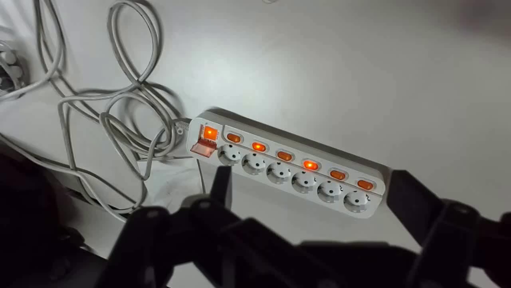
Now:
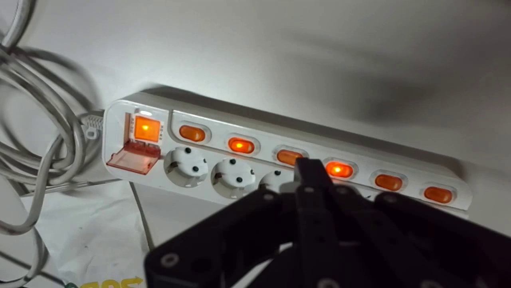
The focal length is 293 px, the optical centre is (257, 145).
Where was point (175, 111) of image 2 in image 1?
[225, 125]
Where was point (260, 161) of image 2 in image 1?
[268, 156]
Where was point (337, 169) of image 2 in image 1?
[310, 165]
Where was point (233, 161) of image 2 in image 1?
[254, 154]
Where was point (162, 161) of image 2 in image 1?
[217, 151]
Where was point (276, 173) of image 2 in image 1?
[278, 163]
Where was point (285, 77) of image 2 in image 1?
[287, 110]
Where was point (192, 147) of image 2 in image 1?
[233, 145]
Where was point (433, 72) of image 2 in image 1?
[371, 115]
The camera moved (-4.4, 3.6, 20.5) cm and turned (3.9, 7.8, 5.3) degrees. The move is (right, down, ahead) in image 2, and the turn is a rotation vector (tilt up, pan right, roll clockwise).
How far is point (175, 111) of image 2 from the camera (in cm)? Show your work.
Same point in image 1: (225, 125)
Lens distortion: small
With the camera's turn undone = (225, 125) rotated by (-3.9, -7.8, -5.3) degrees = (183, 150)
Shift in y = 150 - 111 = 39 px
Pixels from centre = 150 - 145 = 5 px
Depth = (focal length × move down - pixels from centre × move ahead) / shift = (293 × 3.6 - 5 × 20.5) / 39 = (1054.8 - 102.5) / 39 = 952.3 / 39 = 24.4 cm
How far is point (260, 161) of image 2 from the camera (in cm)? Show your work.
Same point in image 1: (268, 156)
Lens distortion: small
With the camera's turn undone = (268, 156) rotated by (-3.9, -7.8, -5.3) degrees = (230, 177)
Shift in x = 230 - 260 = -30 px
Pixels from centre = 230 - 257 = -27 px
Depth = (focal length × move right - pixels from centre × move ahead) / shift = (293 × (-4.4) - (-27) × 20.5) / (-30) = (-1289.2 - (-553.5)) / (-30) = -735.7 / (-30) = 24.5 cm
